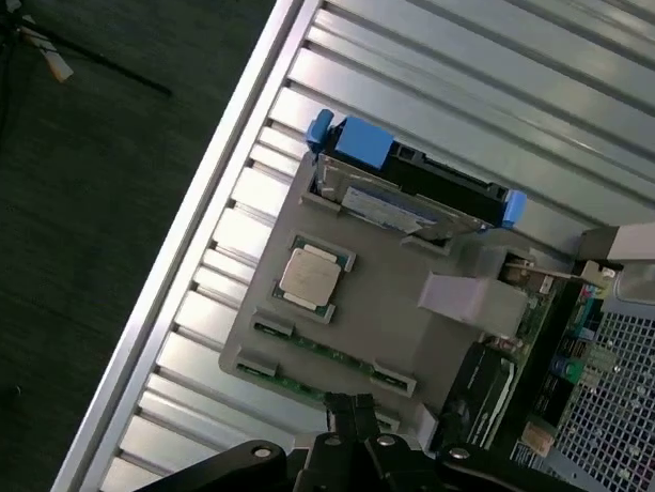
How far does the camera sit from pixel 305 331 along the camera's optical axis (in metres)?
0.363

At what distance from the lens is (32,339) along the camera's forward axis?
1186mm

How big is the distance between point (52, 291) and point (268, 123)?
112.0 centimetres

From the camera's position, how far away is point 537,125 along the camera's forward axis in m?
0.386

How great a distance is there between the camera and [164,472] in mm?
364

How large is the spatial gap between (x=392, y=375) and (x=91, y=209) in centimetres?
115.7

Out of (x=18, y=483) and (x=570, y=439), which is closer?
(x=570, y=439)

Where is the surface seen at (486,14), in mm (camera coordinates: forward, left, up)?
(387, -147, 214)

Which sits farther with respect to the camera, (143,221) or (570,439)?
(143,221)

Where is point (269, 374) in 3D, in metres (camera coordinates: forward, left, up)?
(0.344, 0.047, -0.106)

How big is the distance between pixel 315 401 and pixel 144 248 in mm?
998

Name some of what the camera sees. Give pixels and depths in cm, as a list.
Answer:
- ram (331, 355): 34.9 cm

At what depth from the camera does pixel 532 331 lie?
0.293 metres

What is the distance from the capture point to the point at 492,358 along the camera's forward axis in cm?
30.5

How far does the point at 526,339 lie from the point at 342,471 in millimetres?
247

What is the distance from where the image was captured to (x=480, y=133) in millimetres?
383

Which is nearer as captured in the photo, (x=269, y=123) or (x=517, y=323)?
(x=517, y=323)

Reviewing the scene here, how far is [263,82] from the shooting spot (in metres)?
0.387
